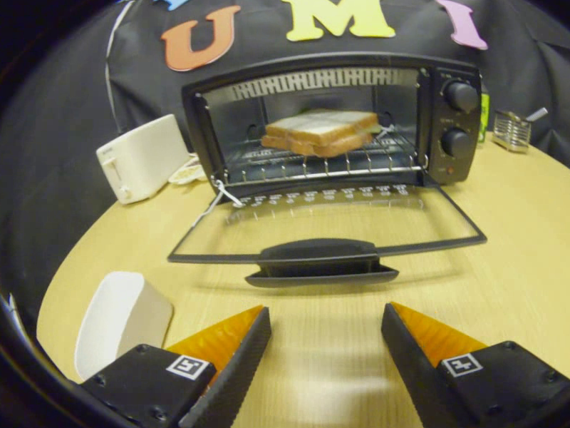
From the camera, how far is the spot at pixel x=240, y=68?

approximately 7.4 in

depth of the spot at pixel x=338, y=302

approximately 6.1 in

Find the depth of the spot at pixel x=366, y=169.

approximately 9.9 in

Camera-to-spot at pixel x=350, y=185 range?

approximately 10.4 in

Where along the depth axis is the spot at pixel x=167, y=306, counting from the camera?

approximately 6.6 in

